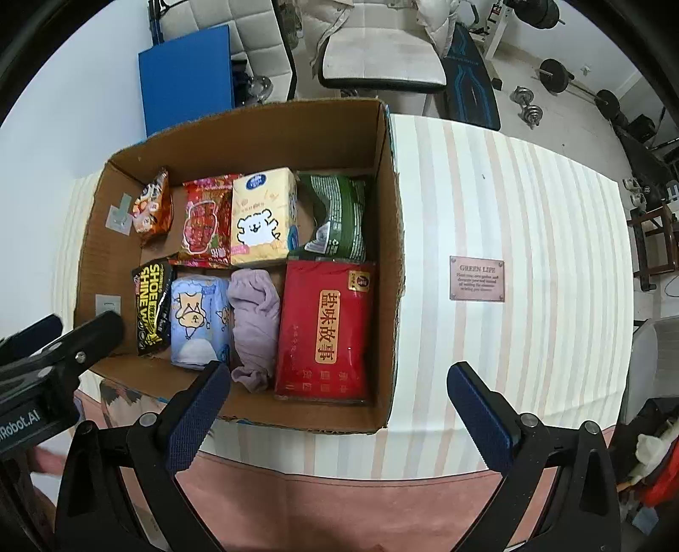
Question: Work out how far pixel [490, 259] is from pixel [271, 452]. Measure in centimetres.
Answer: 33.6 centimetres

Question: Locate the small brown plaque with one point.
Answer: [477, 278]

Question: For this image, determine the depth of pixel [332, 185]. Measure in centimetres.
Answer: 22.7 centimetres

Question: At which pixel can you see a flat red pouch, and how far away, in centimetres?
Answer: [326, 331], 19.0 centimetres

